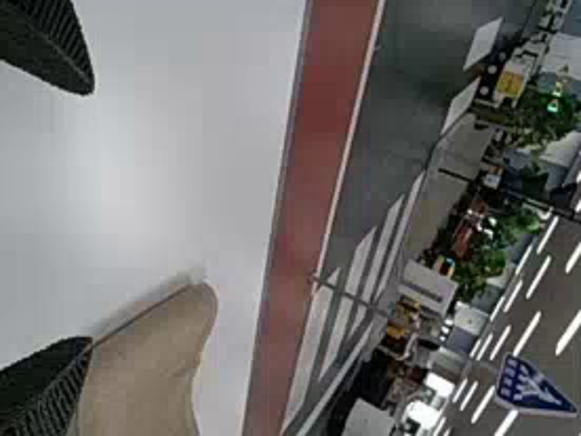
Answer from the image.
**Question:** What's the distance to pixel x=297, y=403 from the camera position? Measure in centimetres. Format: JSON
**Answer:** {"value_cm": 545.0}

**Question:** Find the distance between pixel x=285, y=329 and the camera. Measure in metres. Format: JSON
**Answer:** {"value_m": 3.786}

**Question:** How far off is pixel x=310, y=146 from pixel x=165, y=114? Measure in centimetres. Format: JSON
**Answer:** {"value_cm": 238.4}

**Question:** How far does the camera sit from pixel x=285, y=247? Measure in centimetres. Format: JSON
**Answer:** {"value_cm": 302.8}

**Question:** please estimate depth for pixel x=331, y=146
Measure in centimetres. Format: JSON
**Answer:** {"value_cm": 304.2}

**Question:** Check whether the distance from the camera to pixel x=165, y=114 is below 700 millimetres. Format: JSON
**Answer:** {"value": true}

